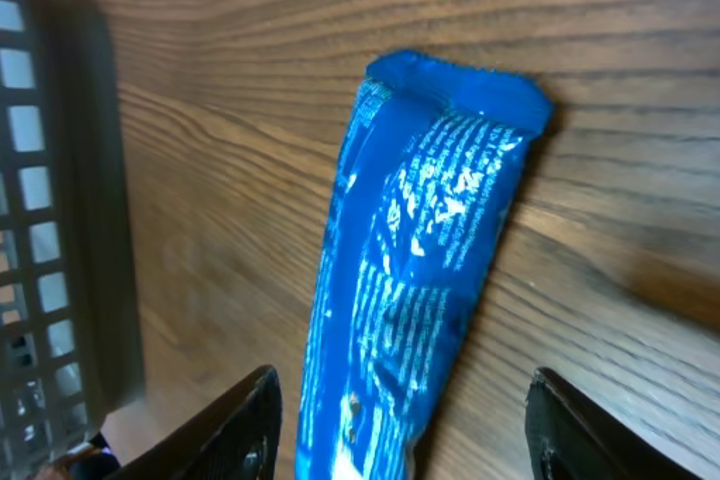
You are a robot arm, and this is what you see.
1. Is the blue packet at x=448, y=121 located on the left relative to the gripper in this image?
No
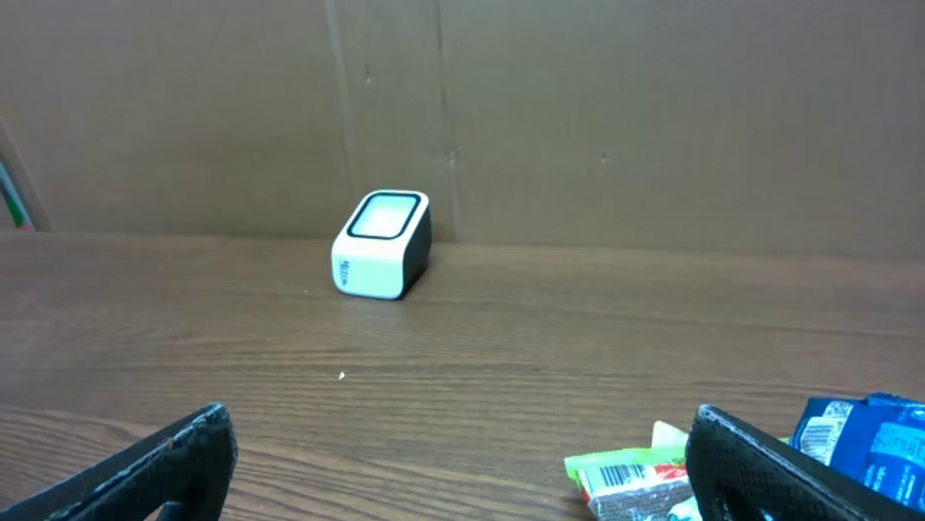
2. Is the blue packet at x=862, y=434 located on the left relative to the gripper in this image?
No
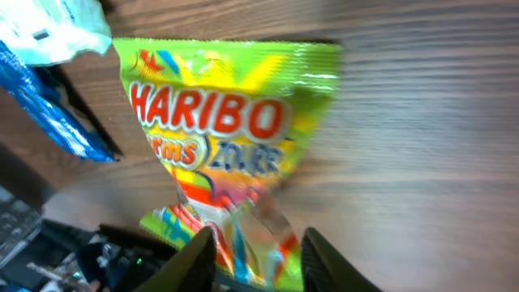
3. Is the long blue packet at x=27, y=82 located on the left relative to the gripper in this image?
Yes
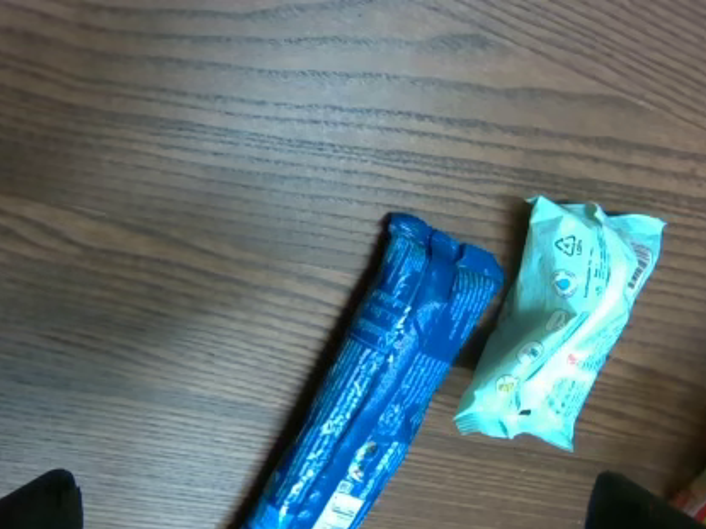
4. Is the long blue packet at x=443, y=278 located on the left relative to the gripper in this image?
No
